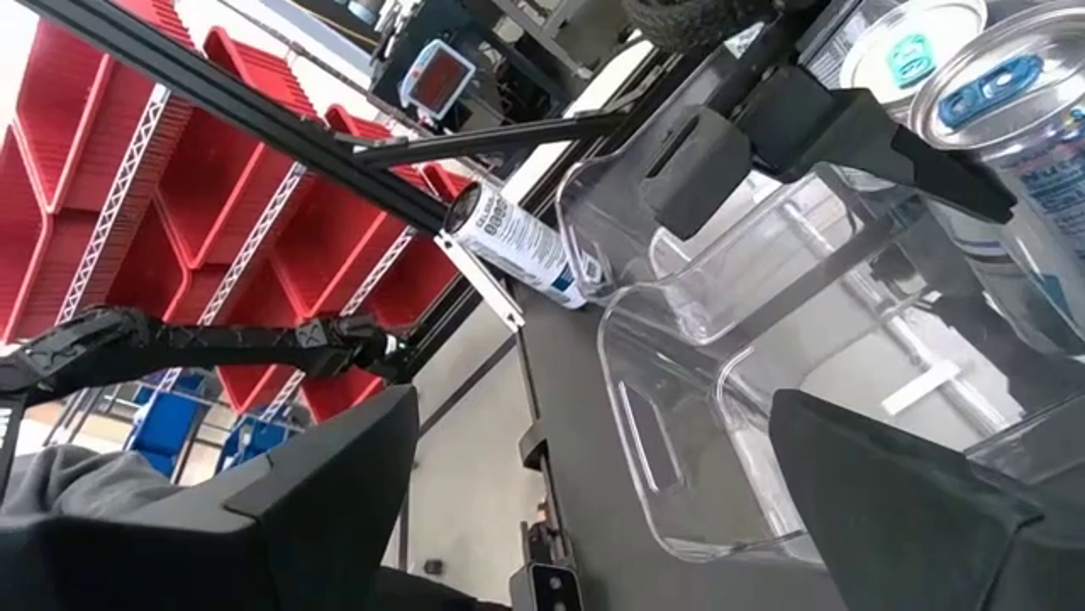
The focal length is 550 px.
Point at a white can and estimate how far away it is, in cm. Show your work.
Position in the image: (499, 231)
Opposite edges: (454, 202), (576, 282)
Size in pixels = √((576 - 454)² + (282 - 202)²) = 146 px
Physical size ≈ 13.7 cm
Depth = focal length · physical size / size in pixels = 550 · 13.7 / 146 = 51.6 cm
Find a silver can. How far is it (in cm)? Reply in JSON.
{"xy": [1001, 102], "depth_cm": 16.8}
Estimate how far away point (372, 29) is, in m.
3.062
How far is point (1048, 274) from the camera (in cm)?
19.6
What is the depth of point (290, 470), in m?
0.068
